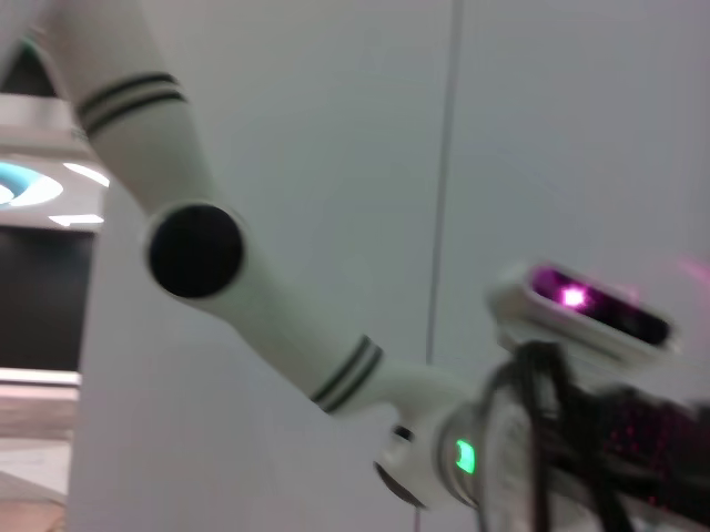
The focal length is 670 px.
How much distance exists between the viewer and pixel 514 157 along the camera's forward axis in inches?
29.06

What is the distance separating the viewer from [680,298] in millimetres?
742

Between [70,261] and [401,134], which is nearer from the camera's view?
[401,134]

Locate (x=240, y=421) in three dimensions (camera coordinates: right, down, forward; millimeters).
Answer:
(-126, 159, 692)

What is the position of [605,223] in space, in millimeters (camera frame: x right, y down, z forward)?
(266, -49, 740)

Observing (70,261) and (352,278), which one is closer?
(352,278)

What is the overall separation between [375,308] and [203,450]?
22.8 cm

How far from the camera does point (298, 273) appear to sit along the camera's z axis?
715 millimetres

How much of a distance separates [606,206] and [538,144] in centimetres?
10.1

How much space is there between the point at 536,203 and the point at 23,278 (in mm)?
2961

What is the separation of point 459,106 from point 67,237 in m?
2.826

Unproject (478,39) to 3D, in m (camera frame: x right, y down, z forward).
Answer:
(0.128, -0.252, 0.744)

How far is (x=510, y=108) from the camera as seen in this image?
741 mm

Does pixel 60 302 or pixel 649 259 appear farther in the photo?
pixel 60 302

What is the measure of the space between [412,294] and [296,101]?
0.798 ft

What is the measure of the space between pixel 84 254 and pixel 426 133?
277.1cm

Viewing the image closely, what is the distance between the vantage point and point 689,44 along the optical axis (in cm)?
75.9

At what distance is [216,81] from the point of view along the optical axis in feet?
2.376

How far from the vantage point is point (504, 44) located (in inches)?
29.36

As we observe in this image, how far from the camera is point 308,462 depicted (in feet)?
2.277

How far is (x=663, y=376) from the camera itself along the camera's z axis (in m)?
0.737
